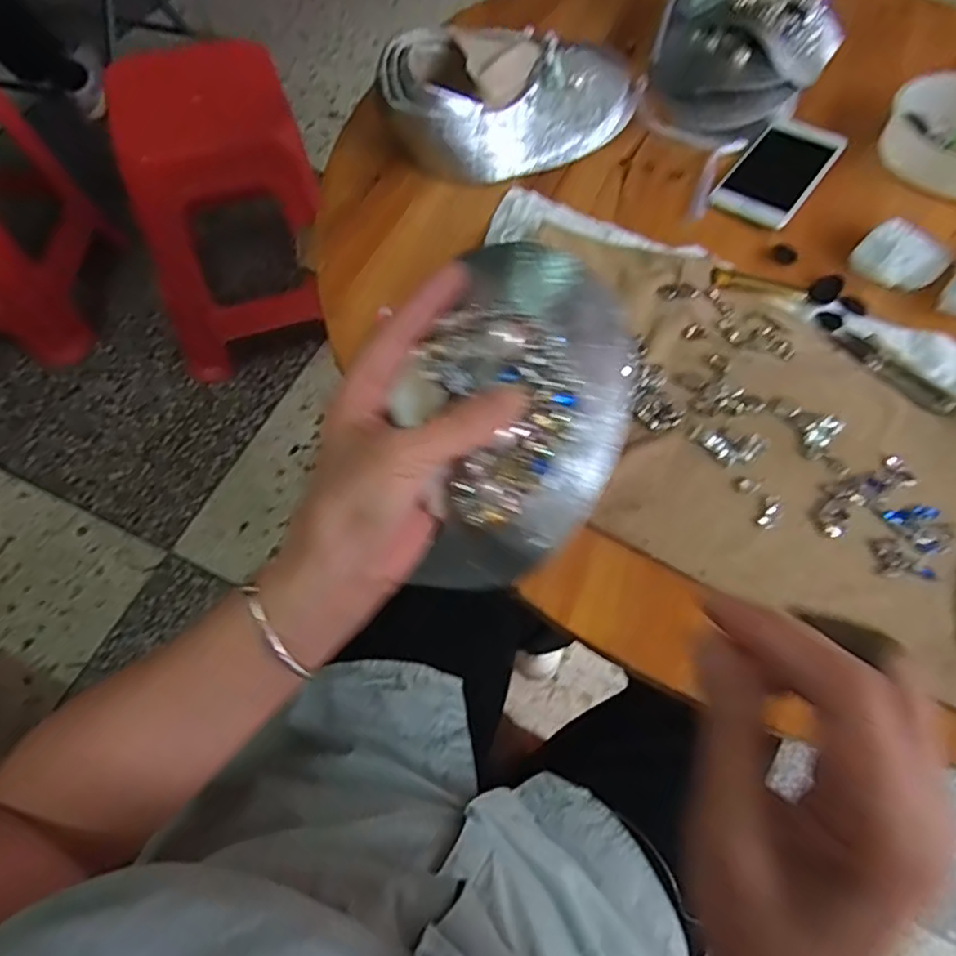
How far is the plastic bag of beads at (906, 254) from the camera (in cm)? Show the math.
Edge pixels: (864, 236), (934, 282)
True size across the view ≈ 7.5 cm
Size in pixels = √((934 - 864)² + (282 - 236)²) = 84 px
Focal length ≈ 620 px
Distance = focal length · true size / size in pixels = 620 · 7.5 / 84 = 55.4 cm
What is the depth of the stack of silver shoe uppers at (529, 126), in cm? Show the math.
Edge pixels: (376, 89), (639, 96)
True size across the view ≈ 25.3 cm
Size in pixels = √((639 - 376)² + (96 - 89)²) = 263 px
Distance = focal length · true size / size in pixels = 620 · 25.3 / 263 = 59.6 cm
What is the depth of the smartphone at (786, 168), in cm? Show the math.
Edge pixels: (813, 126), (740, 218)
True size across the view ≈ 11.6 cm
Size in pixels = √((813 - 740)² + (218 - 126)²) = 117 px
Distance = focal length · true size / size in pixels = 620 · 11.6 / 117 = 61.5 cm
